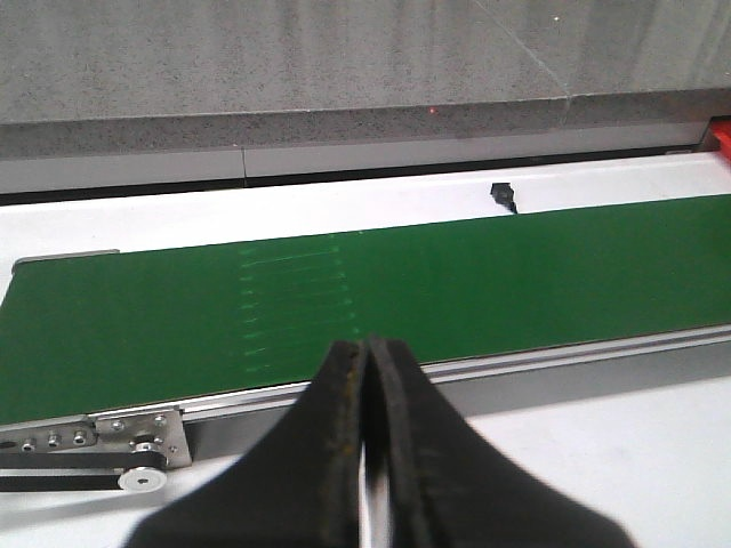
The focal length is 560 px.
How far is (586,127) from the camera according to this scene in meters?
0.670

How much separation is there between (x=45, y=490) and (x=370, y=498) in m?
0.319

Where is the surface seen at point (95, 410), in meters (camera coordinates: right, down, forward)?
(-0.165, 0.098, 0.344)

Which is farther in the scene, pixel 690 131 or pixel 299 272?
pixel 690 131

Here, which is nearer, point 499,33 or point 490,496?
point 490,496

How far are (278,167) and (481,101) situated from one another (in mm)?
239

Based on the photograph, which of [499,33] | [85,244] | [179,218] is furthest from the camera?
[499,33]

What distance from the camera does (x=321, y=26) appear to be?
2.548 feet

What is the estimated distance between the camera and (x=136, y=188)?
0.629 metres

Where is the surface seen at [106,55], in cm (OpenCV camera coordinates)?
(-31.2, -23.2, 67.8)

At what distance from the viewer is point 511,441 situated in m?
0.415

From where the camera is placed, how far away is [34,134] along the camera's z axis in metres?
0.561

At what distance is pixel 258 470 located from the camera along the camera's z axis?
0.069 m

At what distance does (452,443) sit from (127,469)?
324 mm

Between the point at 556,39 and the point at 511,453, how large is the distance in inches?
23.05

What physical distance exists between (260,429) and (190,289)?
117 mm

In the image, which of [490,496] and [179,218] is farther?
[179,218]

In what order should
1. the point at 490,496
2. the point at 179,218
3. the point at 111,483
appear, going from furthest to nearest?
the point at 179,218, the point at 111,483, the point at 490,496

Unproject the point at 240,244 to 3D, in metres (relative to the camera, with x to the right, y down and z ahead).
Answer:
(-0.105, -0.003, 0.466)

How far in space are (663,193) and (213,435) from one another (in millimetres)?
568

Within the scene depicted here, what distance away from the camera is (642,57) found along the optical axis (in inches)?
28.72

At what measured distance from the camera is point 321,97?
612 mm

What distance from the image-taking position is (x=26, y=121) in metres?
0.550
